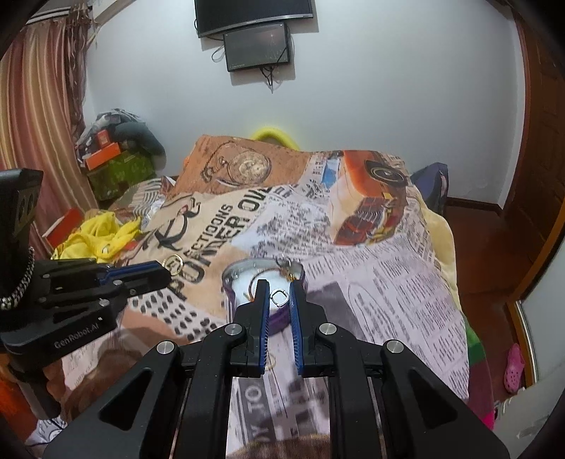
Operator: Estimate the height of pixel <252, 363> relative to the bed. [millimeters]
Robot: about 134 millimeters
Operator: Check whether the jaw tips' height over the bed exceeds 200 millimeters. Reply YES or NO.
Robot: NO
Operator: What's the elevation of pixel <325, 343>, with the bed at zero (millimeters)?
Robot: about 129 millimeters
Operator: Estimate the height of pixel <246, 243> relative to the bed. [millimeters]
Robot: about 21 millimeters
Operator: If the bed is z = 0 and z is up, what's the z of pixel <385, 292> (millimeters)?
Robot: about 0 millimeters
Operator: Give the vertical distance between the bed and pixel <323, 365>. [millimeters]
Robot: about 130 millimeters
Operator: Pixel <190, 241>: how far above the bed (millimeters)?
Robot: about 15 millimeters
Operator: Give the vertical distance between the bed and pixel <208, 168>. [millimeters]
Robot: about 42 millimeters
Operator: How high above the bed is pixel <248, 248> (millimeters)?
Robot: about 18 millimeters
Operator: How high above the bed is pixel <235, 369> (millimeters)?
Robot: about 132 millimeters
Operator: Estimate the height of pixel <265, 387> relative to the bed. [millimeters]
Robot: about 0 millimeters
